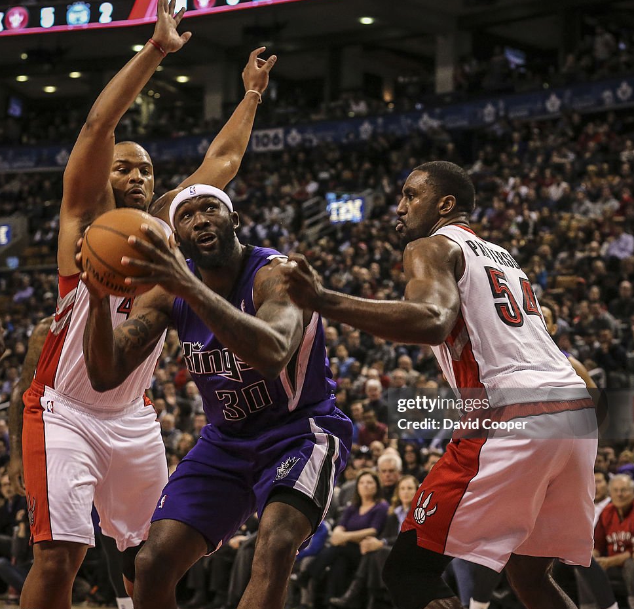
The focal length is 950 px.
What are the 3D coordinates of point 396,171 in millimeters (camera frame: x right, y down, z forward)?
(1876, -3126, 22447)

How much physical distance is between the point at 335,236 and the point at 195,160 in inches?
248

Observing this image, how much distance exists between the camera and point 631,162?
17581mm

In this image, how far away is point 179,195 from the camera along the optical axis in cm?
397

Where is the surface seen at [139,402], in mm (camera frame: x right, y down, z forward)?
(-856, 471, 4590)

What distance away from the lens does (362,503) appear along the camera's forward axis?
349 inches

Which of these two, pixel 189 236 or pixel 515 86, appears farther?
pixel 515 86

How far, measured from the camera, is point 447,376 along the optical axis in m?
3.98

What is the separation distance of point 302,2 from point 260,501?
2154cm

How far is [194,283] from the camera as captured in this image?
3202 mm

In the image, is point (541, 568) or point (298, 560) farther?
point (298, 560)

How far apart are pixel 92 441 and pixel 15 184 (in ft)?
85.4

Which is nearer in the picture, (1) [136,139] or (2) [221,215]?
(2) [221,215]

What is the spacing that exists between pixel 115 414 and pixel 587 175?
15.4m

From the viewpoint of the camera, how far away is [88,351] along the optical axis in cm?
378

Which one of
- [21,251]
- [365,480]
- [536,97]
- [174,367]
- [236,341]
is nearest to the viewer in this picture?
[236,341]

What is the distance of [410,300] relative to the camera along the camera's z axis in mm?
3434

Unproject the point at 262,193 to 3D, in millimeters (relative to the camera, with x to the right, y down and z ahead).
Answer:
(-1341, -2755, 23652)

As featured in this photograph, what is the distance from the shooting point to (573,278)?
1435cm

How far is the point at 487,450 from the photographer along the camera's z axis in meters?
3.55

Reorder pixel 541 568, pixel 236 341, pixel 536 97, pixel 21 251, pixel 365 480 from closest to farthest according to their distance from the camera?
pixel 236 341
pixel 541 568
pixel 365 480
pixel 536 97
pixel 21 251

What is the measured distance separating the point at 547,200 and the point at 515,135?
143 inches

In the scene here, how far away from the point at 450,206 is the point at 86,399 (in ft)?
6.14
